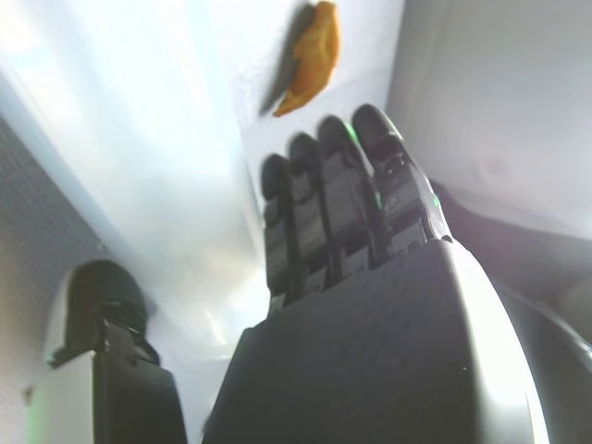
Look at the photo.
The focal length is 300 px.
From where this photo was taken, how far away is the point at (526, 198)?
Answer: Depth: 492 millimeters.
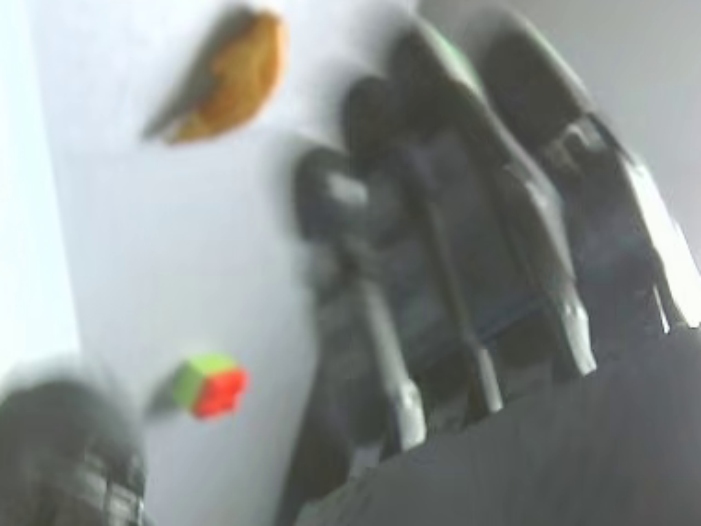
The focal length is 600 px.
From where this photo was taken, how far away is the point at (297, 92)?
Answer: Depth: 365 millimeters.
